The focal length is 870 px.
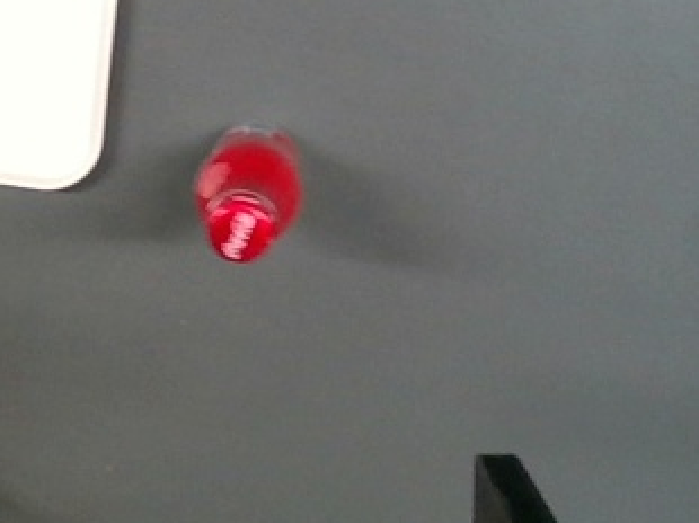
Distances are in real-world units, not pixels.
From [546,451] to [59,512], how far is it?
326 millimetres

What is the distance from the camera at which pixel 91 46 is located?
19.85 inches

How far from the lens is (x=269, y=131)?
1.734ft

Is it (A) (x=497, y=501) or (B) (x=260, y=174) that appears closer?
(A) (x=497, y=501)

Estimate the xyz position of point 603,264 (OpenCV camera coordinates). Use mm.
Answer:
(160, 1, 574)

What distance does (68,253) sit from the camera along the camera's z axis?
53.6 centimetres

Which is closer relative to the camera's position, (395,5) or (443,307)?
(395,5)

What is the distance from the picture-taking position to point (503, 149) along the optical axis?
547mm

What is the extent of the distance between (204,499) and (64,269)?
0.180 metres

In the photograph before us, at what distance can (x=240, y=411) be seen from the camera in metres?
0.575

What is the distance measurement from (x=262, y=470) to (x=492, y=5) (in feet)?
1.090

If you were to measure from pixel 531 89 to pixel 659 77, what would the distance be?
80mm

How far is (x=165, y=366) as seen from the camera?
1.844 ft

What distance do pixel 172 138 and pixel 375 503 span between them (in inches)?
10.94

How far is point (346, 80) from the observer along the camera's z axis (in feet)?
1.727

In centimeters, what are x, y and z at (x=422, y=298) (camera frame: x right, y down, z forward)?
(4.5, 2.3, 56.7)

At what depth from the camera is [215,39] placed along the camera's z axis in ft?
1.678

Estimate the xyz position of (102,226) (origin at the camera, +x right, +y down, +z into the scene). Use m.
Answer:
(-0.155, -0.022, 0.534)

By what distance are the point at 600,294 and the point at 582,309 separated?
15mm

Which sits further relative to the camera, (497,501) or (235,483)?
(235,483)

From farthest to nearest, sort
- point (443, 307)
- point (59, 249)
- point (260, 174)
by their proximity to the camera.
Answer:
point (443, 307) > point (59, 249) > point (260, 174)

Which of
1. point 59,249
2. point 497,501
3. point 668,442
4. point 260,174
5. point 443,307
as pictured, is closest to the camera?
point 497,501

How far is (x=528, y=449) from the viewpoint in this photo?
602mm
